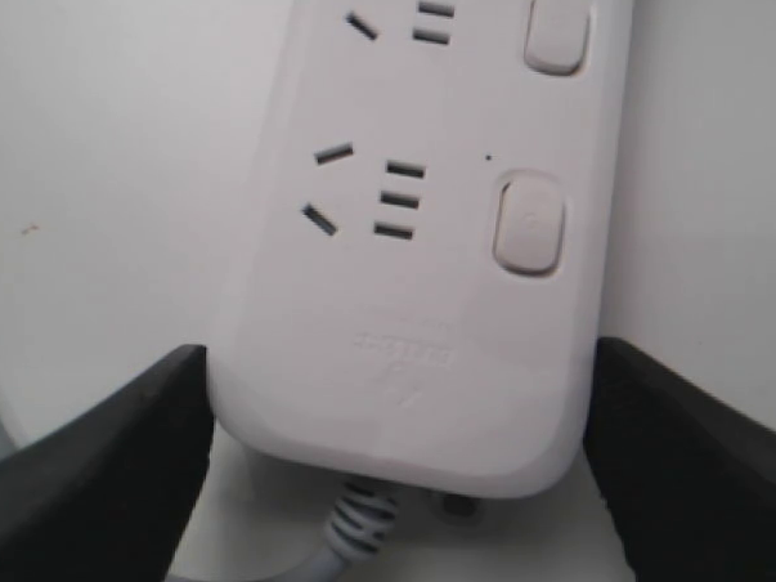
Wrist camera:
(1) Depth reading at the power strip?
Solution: 11.2 cm
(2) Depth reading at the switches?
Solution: 11.6 cm
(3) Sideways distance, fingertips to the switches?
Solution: Right by 2.4 cm
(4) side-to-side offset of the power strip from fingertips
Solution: Right by 0.3 cm
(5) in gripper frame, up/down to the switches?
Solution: Up by 3.5 cm
